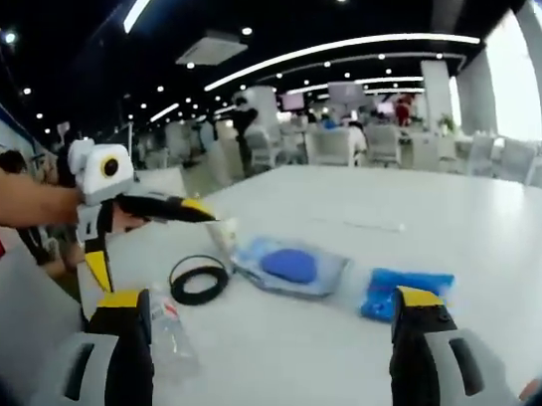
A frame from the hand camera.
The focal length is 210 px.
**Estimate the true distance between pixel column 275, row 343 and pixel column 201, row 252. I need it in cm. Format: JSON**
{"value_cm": 29.9}

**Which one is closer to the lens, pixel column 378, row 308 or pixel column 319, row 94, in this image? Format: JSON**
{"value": "pixel column 378, row 308"}

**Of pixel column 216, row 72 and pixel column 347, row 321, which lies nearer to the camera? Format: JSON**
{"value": "pixel column 347, row 321"}

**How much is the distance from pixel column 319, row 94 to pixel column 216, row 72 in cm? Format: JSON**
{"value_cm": 271.2}

